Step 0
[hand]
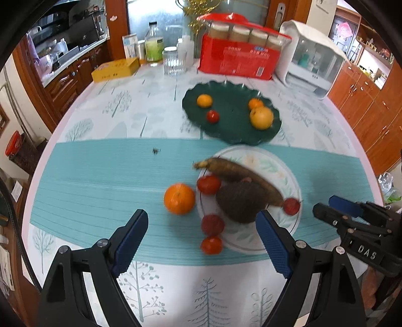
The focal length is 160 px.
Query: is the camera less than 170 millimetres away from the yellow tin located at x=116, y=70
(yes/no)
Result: No.
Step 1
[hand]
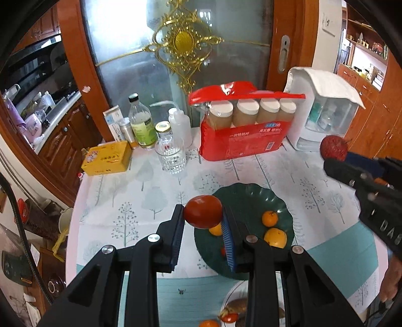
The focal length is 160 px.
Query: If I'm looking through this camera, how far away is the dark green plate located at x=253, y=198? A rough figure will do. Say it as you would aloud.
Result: Three hundred eighty millimetres.
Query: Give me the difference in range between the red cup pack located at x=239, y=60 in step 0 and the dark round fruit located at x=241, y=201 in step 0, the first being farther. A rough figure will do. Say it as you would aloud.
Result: Two hundred twenty millimetres.
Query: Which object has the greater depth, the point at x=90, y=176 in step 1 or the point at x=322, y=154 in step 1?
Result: The point at x=90, y=176 in step 1.
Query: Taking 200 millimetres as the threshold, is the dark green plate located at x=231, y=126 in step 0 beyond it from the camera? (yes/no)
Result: Yes.
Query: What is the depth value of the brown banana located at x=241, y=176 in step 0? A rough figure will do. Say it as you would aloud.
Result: Two hundred thirty-four millimetres.
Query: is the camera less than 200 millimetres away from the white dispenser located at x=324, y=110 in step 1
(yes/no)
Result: No.
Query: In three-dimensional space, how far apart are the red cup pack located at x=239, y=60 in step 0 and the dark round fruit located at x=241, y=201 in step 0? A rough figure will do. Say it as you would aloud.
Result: Four hundred seventy-one millimetres.
